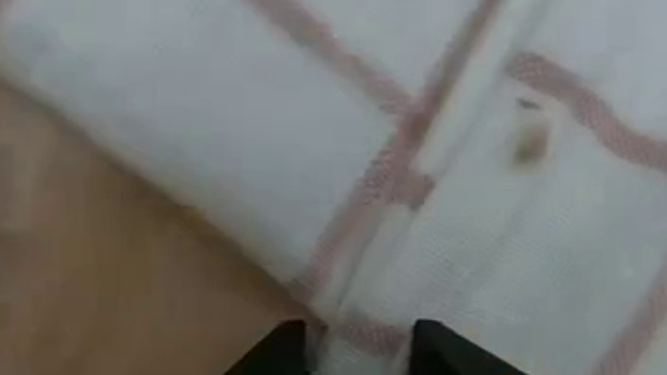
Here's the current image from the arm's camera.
Calculate the distance from the surface at [78, 53] to the surface at [561, 252]. Round it. Spell it out. four inches
Hey, which is nearer the camera, the surface at [6, 222] or the surface at [561, 252]? the surface at [6, 222]
What's the depth of the surface at [169, 23] in this frame? Round it. Spell it out. four inches
Depth to the surface at [78, 53], please. Round it. Spell it out. four inches
From the camera, how far is the surface at [444, 118]? Round it. Spell it out. five inches
Distance of the surface at [603, 38] from the lens? Round it. Spell it out. five inches
